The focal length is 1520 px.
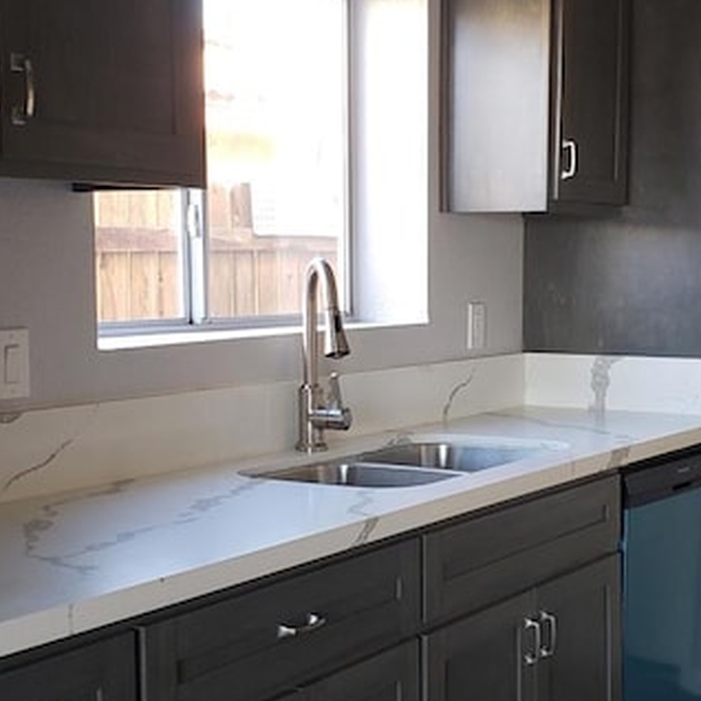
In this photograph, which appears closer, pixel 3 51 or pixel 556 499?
pixel 3 51

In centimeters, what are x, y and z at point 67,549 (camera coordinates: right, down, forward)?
(-40, 28, 218)

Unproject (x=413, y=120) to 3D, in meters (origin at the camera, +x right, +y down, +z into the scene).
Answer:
(0.15, -0.55, 3.68)

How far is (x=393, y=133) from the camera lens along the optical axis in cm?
372

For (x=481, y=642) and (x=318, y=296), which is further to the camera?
(x=318, y=296)

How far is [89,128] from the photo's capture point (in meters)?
2.31

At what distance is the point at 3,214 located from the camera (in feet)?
8.57

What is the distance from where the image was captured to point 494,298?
401 cm

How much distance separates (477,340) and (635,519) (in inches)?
30.9

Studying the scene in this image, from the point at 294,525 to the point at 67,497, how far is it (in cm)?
50

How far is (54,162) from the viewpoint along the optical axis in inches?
88.8

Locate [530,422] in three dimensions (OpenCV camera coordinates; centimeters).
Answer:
(44, 18, 374)

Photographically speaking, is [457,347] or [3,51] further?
[457,347]

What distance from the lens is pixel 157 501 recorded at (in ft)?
8.51

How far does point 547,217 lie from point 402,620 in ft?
5.80

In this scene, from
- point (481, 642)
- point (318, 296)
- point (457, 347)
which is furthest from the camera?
point (457, 347)

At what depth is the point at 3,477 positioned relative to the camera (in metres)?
2.60

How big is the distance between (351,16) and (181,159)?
4.56 ft

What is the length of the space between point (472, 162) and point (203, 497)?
4.53 ft

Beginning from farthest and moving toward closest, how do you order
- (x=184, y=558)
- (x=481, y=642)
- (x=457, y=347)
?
1. (x=457, y=347)
2. (x=481, y=642)
3. (x=184, y=558)

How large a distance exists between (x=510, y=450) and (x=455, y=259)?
69cm

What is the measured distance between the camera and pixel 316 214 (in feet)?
12.1

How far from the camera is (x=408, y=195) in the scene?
3.70m
